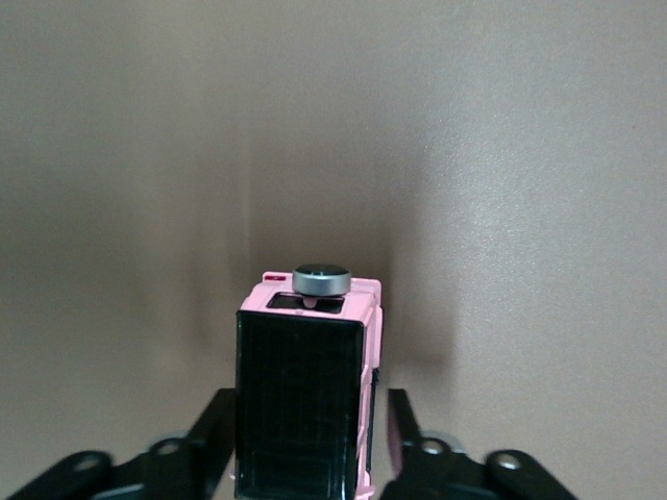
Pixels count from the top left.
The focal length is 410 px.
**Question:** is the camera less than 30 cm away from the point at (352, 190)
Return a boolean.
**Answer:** True

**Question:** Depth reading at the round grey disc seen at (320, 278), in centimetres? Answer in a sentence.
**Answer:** The distance from the camera to the round grey disc seen at (320, 278) comes out to 13.6 cm.

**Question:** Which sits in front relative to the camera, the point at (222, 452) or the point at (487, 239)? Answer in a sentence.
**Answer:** Comparing how far the point at (222, 452) and the point at (487, 239) are from the camera, the nearer is the point at (222, 452).

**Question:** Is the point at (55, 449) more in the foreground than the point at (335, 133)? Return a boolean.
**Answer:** False

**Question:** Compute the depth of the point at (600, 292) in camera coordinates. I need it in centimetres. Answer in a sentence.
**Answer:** The camera sees the point at (600, 292) at a depth of 16.1 cm.

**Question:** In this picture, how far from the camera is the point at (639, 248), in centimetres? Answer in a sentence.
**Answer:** Seen from the camera, the point at (639, 248) lies at a depth of 15.7 cm.

